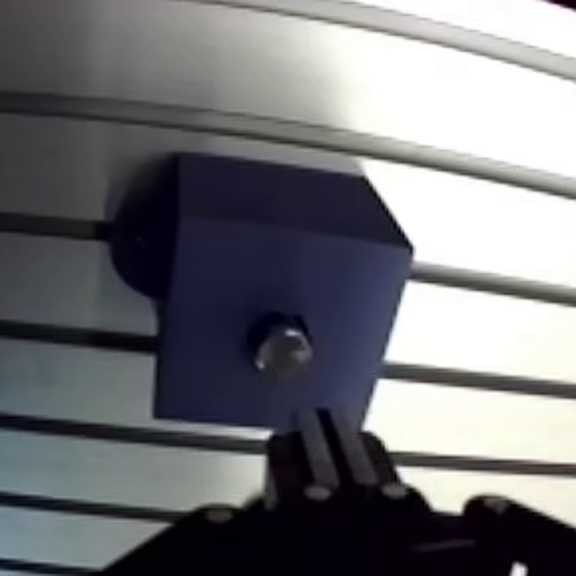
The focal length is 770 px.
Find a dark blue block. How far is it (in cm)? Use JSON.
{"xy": [222, 252], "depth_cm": 23.1}
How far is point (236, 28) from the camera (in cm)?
25.8
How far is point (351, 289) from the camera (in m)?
0.237
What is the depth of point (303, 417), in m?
0.171
